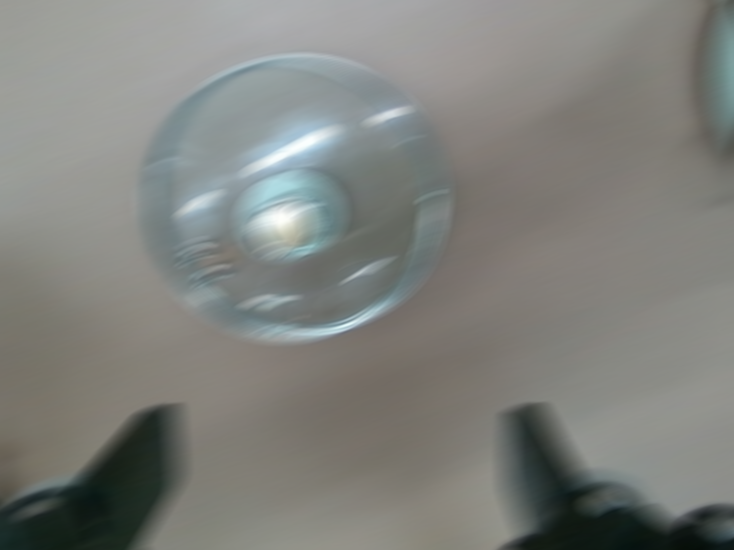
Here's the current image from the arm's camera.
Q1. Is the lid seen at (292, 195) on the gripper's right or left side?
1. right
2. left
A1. 2

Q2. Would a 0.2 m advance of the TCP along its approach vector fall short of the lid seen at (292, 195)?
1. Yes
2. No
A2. 1

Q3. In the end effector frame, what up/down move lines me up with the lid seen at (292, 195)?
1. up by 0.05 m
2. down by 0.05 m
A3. 1

